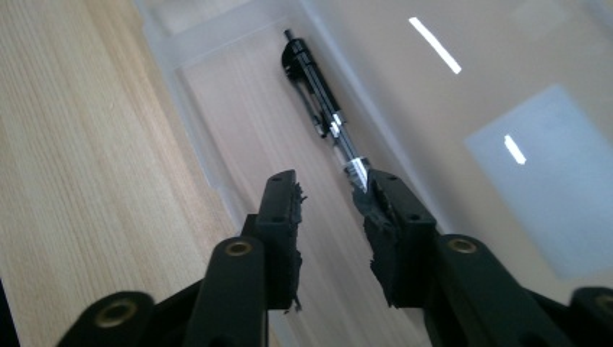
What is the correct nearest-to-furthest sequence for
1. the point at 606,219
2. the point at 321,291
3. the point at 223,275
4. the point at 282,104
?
the point at 223,275 → the point at 606,219 → the point at 321,291 → the point at 282,104

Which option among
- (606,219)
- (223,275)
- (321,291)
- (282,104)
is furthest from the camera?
(282,104)

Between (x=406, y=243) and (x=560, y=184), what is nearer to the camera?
(x=406, y=243)

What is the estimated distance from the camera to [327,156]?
0.483 ft

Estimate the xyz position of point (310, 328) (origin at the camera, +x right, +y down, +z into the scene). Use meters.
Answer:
(0.002, 0.064, 0.129)

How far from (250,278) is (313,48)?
13.3cm

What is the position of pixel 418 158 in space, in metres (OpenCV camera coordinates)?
(0.052, -0.007, 0.146)

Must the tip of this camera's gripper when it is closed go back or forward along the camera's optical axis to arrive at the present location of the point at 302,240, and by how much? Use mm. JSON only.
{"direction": "forward", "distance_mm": 25}

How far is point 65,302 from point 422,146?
0.173 meters

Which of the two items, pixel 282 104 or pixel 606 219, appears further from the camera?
pixel 282 104

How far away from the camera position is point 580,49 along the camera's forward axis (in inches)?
3.60

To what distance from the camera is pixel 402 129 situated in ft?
0.490

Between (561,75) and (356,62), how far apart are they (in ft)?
0.286

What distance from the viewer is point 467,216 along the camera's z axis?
0.138 meters

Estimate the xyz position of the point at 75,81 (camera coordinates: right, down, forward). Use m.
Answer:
(-0.119, -0.048, 0.162)

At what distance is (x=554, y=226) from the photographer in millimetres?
99

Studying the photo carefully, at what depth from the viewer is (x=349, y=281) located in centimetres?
13.3

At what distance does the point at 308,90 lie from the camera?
151 mm

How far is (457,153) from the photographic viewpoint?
0.478 ft

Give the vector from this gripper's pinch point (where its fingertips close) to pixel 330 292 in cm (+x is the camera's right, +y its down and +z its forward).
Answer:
(0.1, 4.4, 2.0)

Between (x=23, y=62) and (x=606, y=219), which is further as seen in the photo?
(x=23, y=62)

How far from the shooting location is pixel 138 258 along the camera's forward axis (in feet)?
0.454

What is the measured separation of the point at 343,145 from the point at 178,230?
3.28 inches

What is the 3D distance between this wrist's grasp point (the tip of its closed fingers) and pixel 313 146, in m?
0.041

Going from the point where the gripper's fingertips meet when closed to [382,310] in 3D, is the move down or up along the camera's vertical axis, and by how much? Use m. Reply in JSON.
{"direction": "down", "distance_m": 0.050}

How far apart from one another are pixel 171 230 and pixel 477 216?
0.137m

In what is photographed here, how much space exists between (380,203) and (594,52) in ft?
0.247
